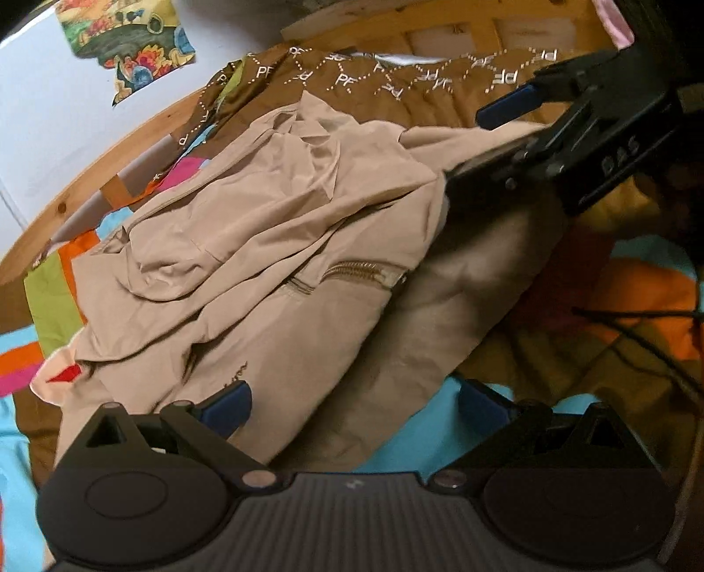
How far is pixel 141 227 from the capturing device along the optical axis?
334mm

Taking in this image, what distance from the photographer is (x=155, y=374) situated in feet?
0.781

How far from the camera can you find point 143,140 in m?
0.485

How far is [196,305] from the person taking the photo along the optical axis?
290 mm

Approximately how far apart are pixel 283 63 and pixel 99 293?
20.44 inches

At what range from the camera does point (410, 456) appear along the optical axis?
0.132m

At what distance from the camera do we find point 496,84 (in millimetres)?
310

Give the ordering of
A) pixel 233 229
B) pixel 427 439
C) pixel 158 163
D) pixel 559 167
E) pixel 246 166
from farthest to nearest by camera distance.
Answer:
pixel 158 163
pixel 246 166
pixel 233 229
pixel 427 439
pixel 559 167

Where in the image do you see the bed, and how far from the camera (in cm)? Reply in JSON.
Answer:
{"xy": [440, 440], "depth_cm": 13.0}

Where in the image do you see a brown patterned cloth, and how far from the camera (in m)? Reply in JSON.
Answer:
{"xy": [396, 88], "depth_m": 0.428}

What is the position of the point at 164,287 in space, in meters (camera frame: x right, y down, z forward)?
(-0.215, -0.021, 0.321)

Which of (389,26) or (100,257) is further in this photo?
(389,26)

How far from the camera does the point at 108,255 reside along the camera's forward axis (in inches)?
14.66

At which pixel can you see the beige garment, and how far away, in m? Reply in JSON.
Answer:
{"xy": [273, 247], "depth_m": 0.288}

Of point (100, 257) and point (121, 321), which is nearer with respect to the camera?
point (121, 321)

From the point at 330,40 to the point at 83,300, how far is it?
2.312 feet

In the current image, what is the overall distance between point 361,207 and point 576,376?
220 mm

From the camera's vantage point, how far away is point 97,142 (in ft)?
1.492

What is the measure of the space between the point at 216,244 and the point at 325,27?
0.621 m

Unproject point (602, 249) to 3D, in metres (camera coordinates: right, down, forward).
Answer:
(0.163, -0.038, 0.171)
